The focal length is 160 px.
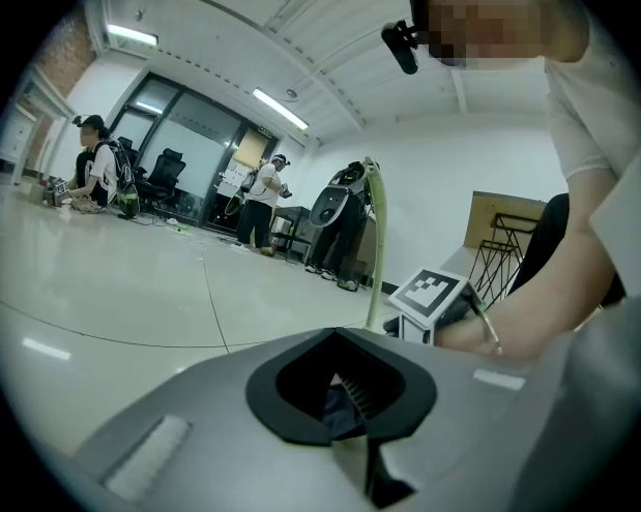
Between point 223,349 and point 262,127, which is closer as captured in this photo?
point 223,349

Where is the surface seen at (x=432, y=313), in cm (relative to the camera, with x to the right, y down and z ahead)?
(9.6, 5.1, 11.2)

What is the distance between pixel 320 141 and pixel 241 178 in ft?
6.773

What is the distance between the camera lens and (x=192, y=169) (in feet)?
7.683

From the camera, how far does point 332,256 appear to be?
1.631 m

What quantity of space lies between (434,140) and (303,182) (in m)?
2.654

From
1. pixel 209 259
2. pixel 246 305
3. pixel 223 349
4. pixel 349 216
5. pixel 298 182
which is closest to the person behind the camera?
pixel 223 349

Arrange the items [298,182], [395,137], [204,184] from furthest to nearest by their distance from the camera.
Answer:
[298,182], [204,184], [395,137]

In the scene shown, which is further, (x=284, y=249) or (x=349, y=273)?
(x=284, y=249)

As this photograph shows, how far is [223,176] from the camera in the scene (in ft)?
9.038

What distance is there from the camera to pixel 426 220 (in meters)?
1.524

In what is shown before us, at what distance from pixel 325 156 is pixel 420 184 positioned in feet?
7.315

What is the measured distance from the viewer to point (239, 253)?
1366mm

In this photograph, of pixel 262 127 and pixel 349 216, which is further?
pixel 262 127

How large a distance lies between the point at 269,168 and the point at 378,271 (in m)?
2.337

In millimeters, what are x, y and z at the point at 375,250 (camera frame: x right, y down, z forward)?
(652, -61, 1788)

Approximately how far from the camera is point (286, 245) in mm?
3222

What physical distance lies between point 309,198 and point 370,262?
1988mm

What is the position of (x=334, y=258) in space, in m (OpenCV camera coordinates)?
(0.151, 0.022, 1.618)

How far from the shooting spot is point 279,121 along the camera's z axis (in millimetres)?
2803

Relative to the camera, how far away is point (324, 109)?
234.3 centimetres

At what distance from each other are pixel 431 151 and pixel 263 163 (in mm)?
3305

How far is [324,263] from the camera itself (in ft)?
5.581
